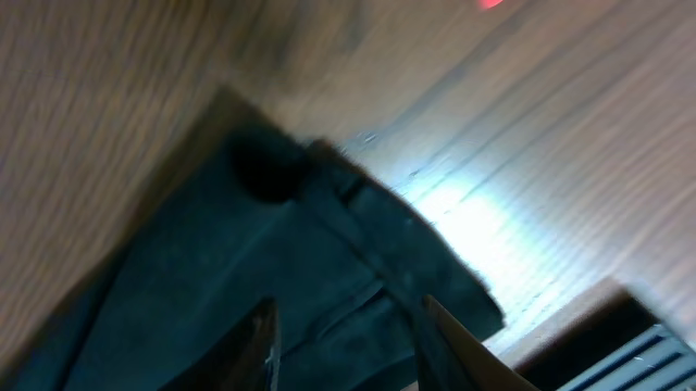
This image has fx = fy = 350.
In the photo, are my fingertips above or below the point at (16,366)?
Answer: The fingertips appear above the point at (16,366) in the photo.
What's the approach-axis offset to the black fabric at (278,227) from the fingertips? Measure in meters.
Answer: 0.085 m along the approach axis.
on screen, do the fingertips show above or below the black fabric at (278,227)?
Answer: In the frame, the fingertips are below the black fabric at (278,227).
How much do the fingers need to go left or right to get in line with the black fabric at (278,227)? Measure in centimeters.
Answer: I'd say 3.4 cm to the left.
